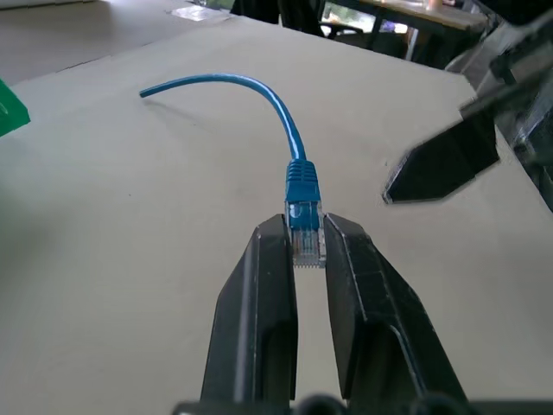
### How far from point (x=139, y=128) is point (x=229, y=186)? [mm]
80 mm.

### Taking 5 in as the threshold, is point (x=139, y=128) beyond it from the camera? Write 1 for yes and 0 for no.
1

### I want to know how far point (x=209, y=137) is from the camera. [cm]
22.8 cm.

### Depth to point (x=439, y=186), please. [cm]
15.1 cm.

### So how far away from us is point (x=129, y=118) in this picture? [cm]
22.8 cm.

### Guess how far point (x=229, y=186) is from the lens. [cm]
19.2 cm.

